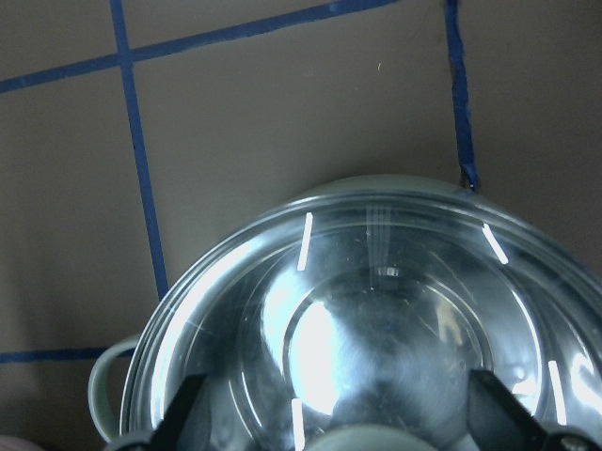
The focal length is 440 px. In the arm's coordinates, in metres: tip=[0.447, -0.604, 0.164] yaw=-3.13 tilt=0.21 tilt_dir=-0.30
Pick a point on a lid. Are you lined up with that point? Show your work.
Lid: pixel (350, 309)
Spot straight below the gripper: (361, 304)
Offset right in the image ≈ -0.008 m
Offset up in the image ≈ -0.004 m
Image right, in the arm's axes = (cos(yaw), sin(yaw)) = (cos(-3.13), sin(-3.13)) = (-1.000, -0.012)
Image up, in the arm's axes = (-sin(yaw), cos(yaw)) = (0.012, -1.000)
Move = offset right × image right + offset up × image up = -0.008 × (-1.000, -0.012) + (-0.004) × (0.012, -1.000) = (0.008, 0.004) m
New position = tip + move = (0.447, -0.604) + (0.008, 0.004) = (0.455, -0.600) m
Distance to move = √(0.008² + 0.004²) = 0.009 m
Lined up (within 0.02 m)? 0.009 < 0.02, so yes
